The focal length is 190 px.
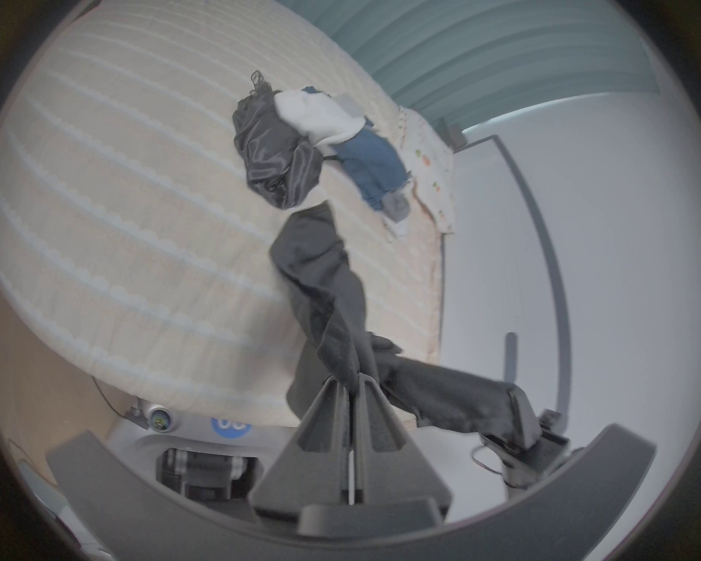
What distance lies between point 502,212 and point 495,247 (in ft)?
0.595

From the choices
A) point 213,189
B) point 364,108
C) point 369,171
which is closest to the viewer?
point 213,189

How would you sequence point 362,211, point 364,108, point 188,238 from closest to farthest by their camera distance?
point 188,238, point 362,211, point 364,108

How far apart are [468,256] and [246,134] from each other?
793 mm

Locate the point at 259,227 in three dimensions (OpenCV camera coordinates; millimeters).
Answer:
(-138, -81, 270)

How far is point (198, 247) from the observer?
0.673 ft

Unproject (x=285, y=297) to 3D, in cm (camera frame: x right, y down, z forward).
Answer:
(-10.0, 2.6, 28.7)

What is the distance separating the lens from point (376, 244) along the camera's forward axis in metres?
0.472

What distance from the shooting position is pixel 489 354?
488mm

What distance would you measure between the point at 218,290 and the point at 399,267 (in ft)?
1.480

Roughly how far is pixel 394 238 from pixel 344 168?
235 millimetres

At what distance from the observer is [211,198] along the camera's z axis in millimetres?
220

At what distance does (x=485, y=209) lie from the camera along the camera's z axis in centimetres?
70.0

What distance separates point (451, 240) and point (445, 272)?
0.534 feet

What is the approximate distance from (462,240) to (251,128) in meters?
0.812

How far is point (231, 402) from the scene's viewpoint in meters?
0.203

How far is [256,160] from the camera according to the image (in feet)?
0.804

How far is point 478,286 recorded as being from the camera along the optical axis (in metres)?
0.605

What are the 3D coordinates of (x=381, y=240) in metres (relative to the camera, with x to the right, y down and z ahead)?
(0.084, -0.104, 0.491)

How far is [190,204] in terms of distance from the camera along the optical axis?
0.653 ft

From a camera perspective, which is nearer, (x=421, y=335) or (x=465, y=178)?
(x=421, y=335)

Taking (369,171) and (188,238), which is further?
(369,171)

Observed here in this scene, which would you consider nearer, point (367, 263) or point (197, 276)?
point (197, 276)
